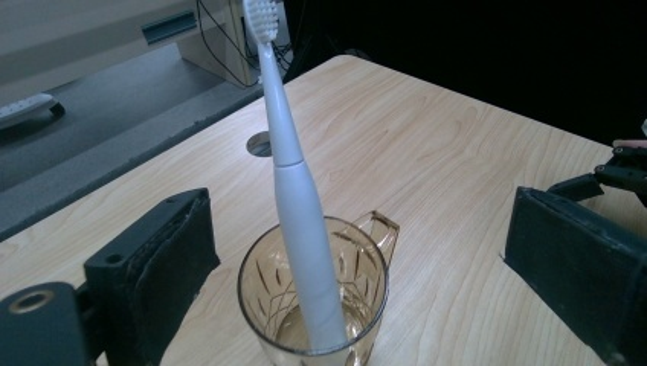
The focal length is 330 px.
Prompt: What is the depth separation between the mug at (x=273, y=295) and the surface at (x=432, y=125), the farther of the two?
A. 84 mm B. 196 mm C. 128 mm
Response: B

Prompt: For the toothbrush at (x=295, y=183) and the surface at (x=542, y=134), whose distance to the camera is larger?
A. the toothbrush at (x=295, y=183) B. the surface at (x=542, y=134)
Response: B

Prompt: Looking at this photo, what's the depth of the surface at (x=449, y=151)?
A. 627 mm B. 232 mm C. 141 mm D. 381 mm
Response: D

Prompt: In the actual world, the surface at (x=157, y=170) is how far from the mug at (x=273, y=295)?
A. 237 mm B. 120 mm
Response: A

Prompt: Does the surface at (x=45, y=255) lie farther from the camera than the surface at (x=267, y=40)?
A. Yes B. No
Response: A

Prompt: From where the camera stands, is the surface at (x=157, y=170) or the surface at (x=556, y=183) closer?
A. the surface at (x=556, y=183) B. the surface at (x=157, y=170)
Response: A

